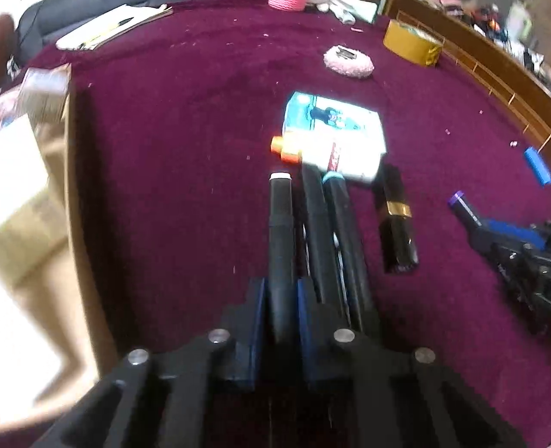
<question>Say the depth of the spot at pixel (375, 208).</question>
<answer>Roughly 168 mm from the viewpoint.</answer>
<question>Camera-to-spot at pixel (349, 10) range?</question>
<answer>Maybe 423 mm.</answer>
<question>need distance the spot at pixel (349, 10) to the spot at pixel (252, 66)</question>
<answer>I'd say 387 mm.</answer>
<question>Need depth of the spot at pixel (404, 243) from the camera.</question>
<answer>About 139 mm from the camera.</answer>
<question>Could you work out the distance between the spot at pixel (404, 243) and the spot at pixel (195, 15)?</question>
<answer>Estimated: 502 mm.</answer>
